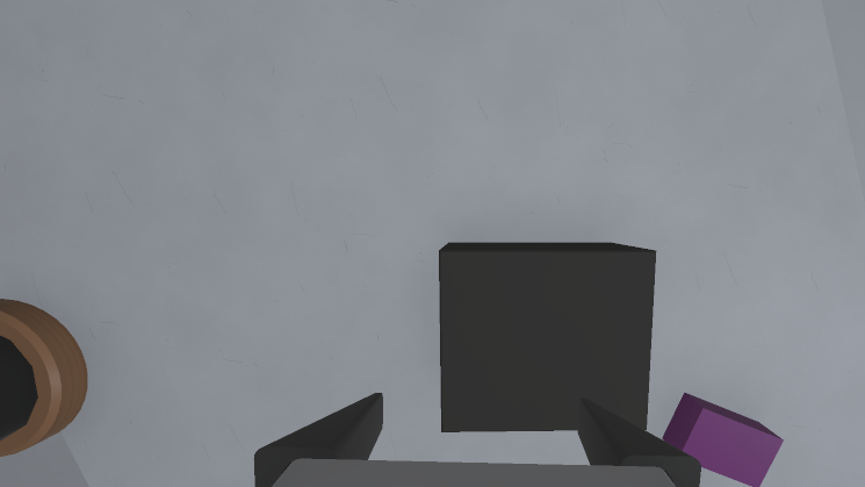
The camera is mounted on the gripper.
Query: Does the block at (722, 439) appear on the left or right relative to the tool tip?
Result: Going by the photo, right.
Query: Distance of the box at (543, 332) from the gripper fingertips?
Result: Close to 4.7 centimetres.
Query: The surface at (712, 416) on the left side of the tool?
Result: Nope.
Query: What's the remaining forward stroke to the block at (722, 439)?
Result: It's 7.8 centimetres.
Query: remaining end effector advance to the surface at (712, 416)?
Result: Looks like 7.8 centimetres.
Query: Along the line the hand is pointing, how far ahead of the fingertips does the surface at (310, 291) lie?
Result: 9.6 centimetres ahead.
